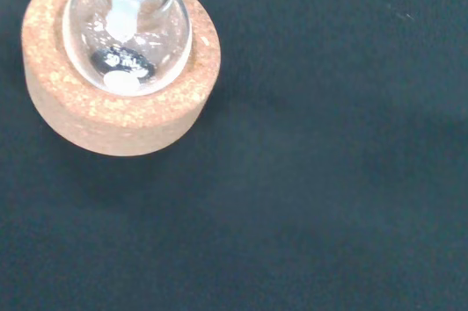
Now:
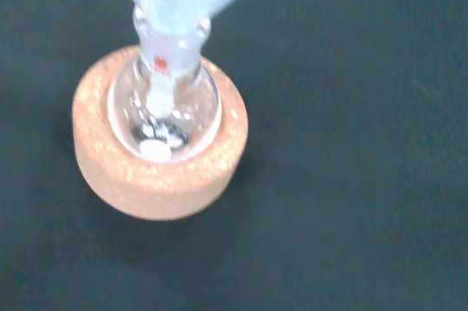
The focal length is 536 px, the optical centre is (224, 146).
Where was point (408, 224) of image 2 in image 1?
[383, 153]
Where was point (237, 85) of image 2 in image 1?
[207, 9]
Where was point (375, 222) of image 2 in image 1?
[350, 153]
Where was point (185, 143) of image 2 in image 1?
[152, 73]
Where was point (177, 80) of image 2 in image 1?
[142, 1]
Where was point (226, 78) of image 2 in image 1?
[195, 1]
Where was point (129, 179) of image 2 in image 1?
[92, 114]
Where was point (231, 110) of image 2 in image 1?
[202, 36]
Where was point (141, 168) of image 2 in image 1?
[105, 101]
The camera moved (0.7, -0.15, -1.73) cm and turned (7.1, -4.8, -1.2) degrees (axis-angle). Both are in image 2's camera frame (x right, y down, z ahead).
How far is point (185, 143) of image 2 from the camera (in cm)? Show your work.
Same point in image 1: (152, 73)
Lens distortion: small
With the camera's turn undone = (152, 73) rotated by (-7.1, 4.8, 1.2) degrees = (199, 139)
Parallax in x = 199 - 185 = 14 px
Pixels from centre = 199 - 224 = -25 px
Depth = (focal length * move right - pixels from centre * move ahead) / parallax = (536 * 0.7 - (-25) * (-1.73)) / 14 = (375.2 - 43.25) / 14 = 331.95 / 14 = 23.7 cm
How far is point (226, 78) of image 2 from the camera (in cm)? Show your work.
Same point in image 1: (195, 1)
Lens distortion: small
With the camera's turn undone = (195, 1) rotated by (-7.1, 4.8, 1.2) degrees = (242, 70)
Parallax in x = 242 - 226 = 16 px
Pixels from centre = 242 - 224 = 18 px
Depth = (focal length * move right - pixels from centre * move ahead) / parallax = (536 * 0.7 - 18 * (-1.73)) / 16 = (375.2 - (-31.14)) / 16 = 406.34 / 16 = 25.4 cm
